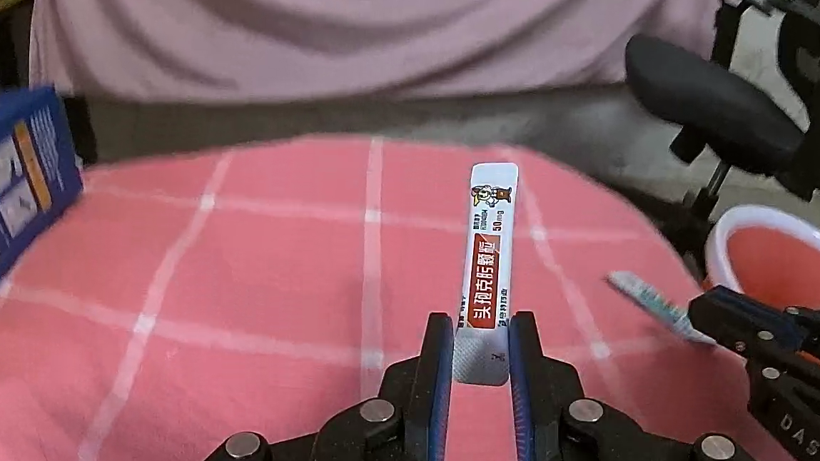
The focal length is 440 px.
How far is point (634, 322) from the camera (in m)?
0.21
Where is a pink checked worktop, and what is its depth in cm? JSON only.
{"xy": [188, 341], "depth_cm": 14.9}
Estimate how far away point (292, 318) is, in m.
0.18
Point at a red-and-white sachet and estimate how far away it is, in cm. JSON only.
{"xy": [489, 255], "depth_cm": 13.2}
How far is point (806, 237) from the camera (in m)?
0.39
